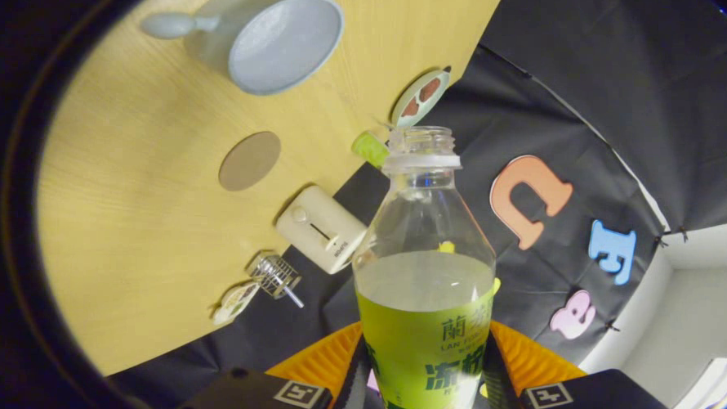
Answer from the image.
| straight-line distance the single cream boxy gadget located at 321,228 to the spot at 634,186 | 52.1 in. |
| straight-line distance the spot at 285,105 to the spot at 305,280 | 22.9 in. |
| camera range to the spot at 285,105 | 14.5 in. |
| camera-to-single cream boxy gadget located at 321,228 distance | 19.3 in. |
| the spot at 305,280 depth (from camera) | 29.8 in. |
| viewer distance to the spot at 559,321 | 27.2 in. |
